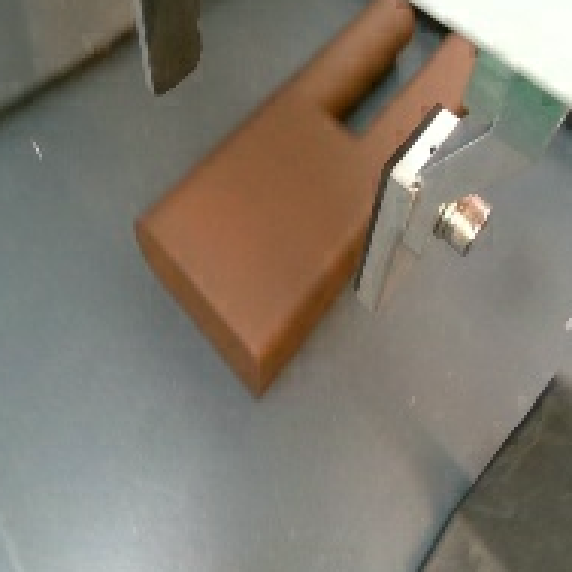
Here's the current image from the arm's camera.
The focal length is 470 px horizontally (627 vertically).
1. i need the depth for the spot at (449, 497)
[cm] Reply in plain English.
Seen from the camera, the spot at (449, 497) lies at a depth of 15.3 centimetres.
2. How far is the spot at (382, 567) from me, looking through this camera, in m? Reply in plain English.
The range from the camera to the spot at (382, 567) is 0.143 metres.
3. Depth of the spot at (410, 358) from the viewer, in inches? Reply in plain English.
From the lens, the spot at (410, 358) is about 6.8 inches away.
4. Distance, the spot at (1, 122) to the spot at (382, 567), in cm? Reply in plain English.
The distance of the spot at (1, 122) from the spot at (382, 567) is about 20.1 centimetres.
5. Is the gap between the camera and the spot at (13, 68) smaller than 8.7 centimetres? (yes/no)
no
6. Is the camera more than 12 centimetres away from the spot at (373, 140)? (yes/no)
yes
